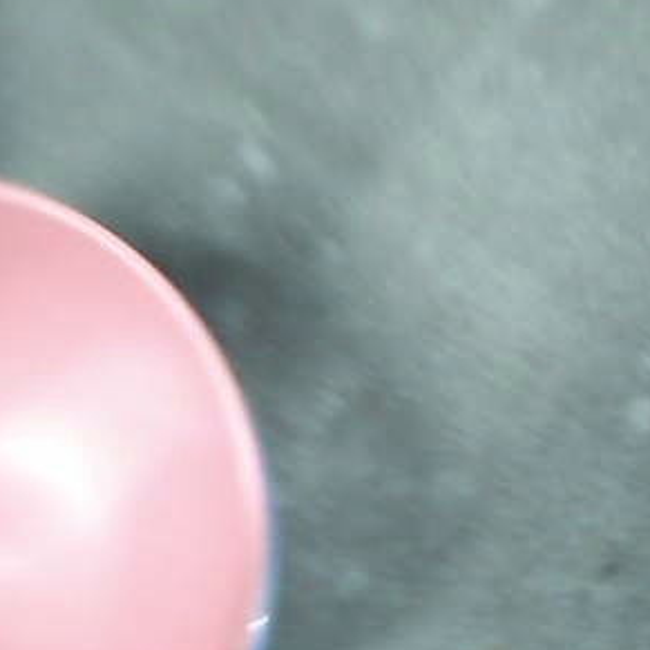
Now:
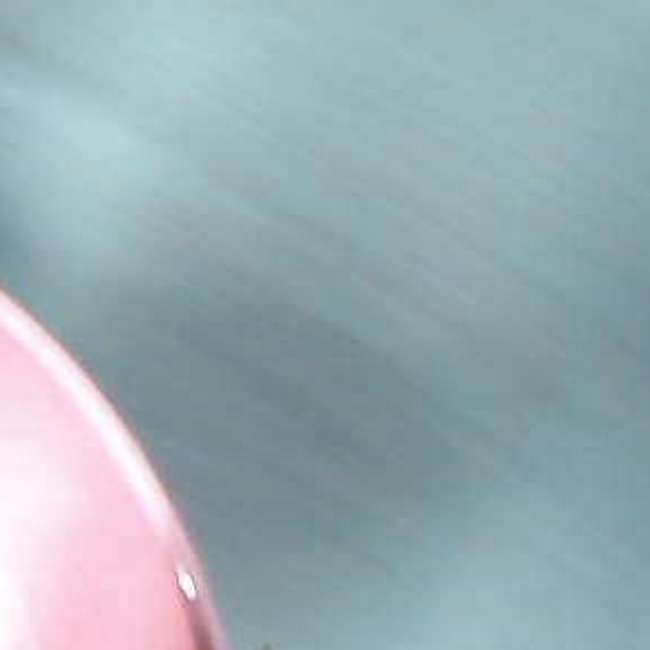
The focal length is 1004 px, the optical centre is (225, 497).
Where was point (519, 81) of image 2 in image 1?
out of view
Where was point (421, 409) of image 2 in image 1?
out of view
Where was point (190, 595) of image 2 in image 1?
moved
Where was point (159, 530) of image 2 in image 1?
moved
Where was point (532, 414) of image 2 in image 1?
out of view
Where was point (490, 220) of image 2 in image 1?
out of view
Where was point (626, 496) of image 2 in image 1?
out of view
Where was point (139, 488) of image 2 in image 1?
moved
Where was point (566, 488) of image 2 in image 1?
out of view
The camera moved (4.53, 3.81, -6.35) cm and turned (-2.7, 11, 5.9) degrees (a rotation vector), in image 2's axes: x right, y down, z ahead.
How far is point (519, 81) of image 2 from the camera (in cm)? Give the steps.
Same point in image 1: out of view, so can't triangulate
Depth by eye ≈ 35.1 cm
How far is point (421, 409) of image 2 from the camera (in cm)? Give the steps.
Same point in image 1: out of view, so can't triangulate
Depth by eye ≈ 34.0 cm
